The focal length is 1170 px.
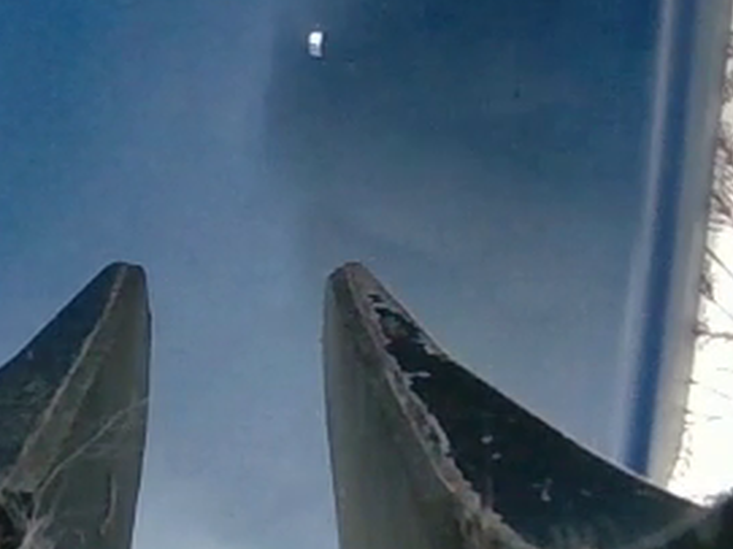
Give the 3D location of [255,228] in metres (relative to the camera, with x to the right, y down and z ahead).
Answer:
(-0.018, -0.008, 0.190)

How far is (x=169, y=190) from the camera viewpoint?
0.193m

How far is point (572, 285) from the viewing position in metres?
0.174

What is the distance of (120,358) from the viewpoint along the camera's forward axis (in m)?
0.118

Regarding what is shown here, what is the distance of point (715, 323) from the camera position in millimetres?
240

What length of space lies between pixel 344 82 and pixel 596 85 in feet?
0.121

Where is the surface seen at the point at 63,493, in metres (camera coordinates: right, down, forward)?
(-0.022, 0.016, 0.084)

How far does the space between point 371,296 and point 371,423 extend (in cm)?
3.5

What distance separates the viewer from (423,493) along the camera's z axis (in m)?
0.081

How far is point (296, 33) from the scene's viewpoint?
0.173 m

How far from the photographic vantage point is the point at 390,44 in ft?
0.553

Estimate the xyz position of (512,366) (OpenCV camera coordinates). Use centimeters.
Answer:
(2.2, 1.3, 18.4)

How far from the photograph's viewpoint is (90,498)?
0.095 m

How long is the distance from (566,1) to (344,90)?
0.036m

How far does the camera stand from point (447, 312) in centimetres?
18.4
